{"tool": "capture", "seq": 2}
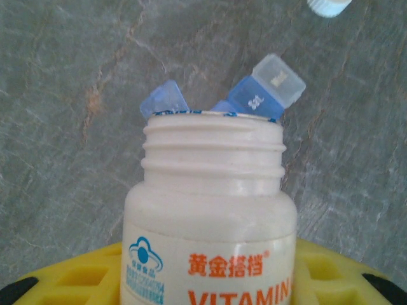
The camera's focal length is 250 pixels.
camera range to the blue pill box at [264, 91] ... 189 millimetres
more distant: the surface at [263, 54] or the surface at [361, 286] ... The surface at [263, 54]
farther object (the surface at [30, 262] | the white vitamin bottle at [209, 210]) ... The surface at [30, 262]
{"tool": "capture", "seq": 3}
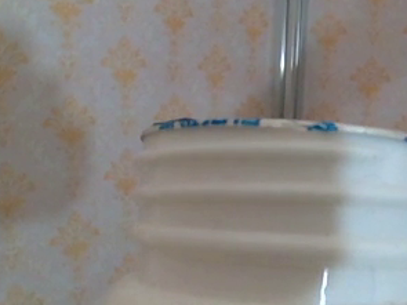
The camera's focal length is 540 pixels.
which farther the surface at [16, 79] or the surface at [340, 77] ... The surface at [340, 77]
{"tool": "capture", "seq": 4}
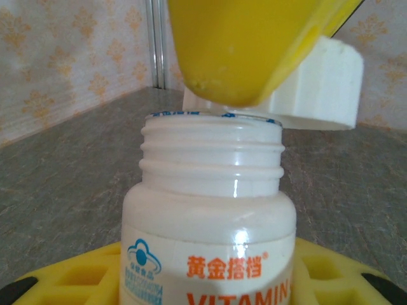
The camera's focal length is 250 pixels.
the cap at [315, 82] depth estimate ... 45 millimetres
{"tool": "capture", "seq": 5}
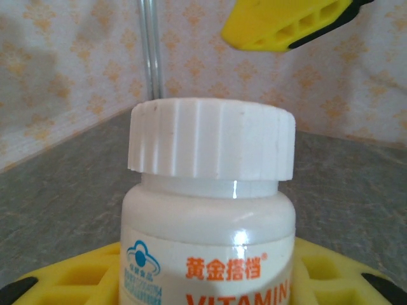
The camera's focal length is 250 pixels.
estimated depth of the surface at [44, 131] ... 481 millimetres
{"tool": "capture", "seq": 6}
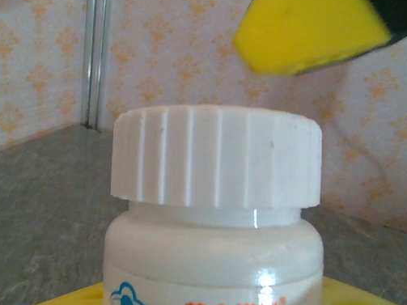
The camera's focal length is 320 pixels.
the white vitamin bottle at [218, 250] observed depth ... 52 millimetres
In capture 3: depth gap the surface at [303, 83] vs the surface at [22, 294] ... 240 millimetres
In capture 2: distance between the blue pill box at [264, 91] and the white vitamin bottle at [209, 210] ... 156 millimetres
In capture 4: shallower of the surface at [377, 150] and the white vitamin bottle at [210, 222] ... The white vitamin bottle at [210, 222]
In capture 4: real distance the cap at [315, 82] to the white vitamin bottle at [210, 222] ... 34 millimetres
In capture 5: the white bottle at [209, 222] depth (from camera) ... 52 millimetres
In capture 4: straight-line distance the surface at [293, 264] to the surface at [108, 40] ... 603 millimetres
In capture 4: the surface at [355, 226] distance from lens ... 260 millimetres
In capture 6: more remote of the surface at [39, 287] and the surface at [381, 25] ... The surface at [39, 287]
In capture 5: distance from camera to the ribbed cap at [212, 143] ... 52 millimetres
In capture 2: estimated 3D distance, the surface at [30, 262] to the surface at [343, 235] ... 234 millimetres
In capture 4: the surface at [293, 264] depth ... 66 millimetres
